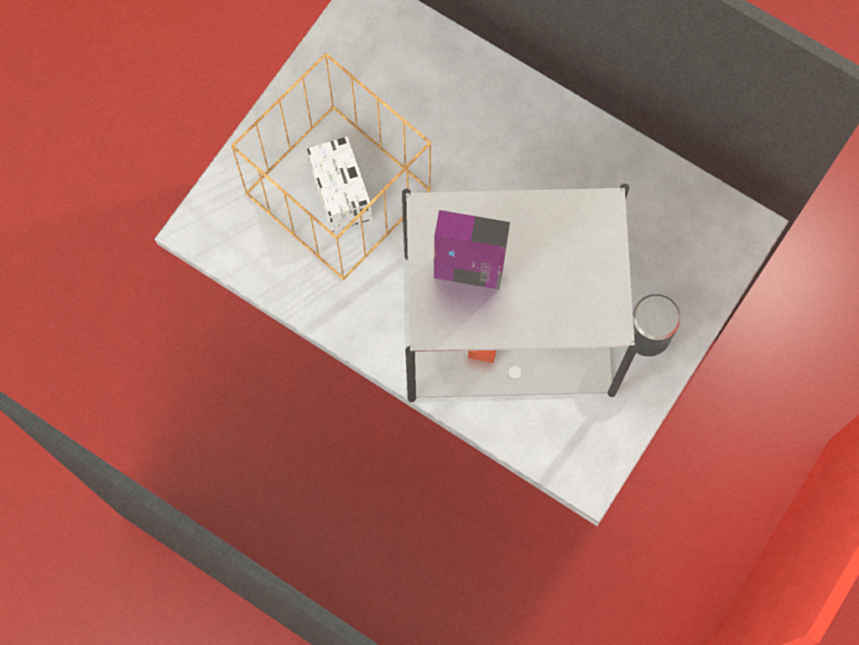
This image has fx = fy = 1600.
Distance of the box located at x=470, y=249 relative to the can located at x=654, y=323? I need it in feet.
roughly 1.5 ft
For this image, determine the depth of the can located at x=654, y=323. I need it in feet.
8.1 ft or so.
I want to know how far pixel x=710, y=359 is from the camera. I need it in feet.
Maybe 11.7 ft.
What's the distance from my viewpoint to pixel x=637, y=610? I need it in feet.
About 11.2 ft.
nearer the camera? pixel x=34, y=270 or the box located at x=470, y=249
The box located at x=470, y=249 is closer to the camera.
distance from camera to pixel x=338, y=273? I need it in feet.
About 8.6 ft.
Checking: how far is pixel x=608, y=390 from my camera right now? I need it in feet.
Somewhere near 8.4 ft.
